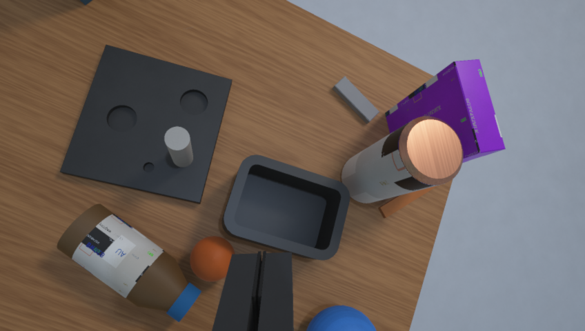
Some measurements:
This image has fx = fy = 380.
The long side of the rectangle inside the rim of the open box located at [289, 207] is 8.6 cm.
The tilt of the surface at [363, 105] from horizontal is 0°.
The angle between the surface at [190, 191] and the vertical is 90°.
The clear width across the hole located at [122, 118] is 2.7 cm.
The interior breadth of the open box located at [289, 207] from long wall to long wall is 5.5 cm.
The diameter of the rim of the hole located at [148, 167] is 1.0 cm.
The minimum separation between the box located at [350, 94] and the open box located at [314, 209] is 9.1 cm.
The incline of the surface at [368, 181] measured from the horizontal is 90°.
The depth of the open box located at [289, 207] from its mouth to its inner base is 4.4 cm.
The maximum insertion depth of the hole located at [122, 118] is 0.6 cm.
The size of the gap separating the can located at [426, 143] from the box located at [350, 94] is 3.6 cm.
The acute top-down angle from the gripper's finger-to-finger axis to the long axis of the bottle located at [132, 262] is 38°.
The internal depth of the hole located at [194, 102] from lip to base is 0.7 cm.
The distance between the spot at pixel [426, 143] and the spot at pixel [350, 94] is 15.3 cm.
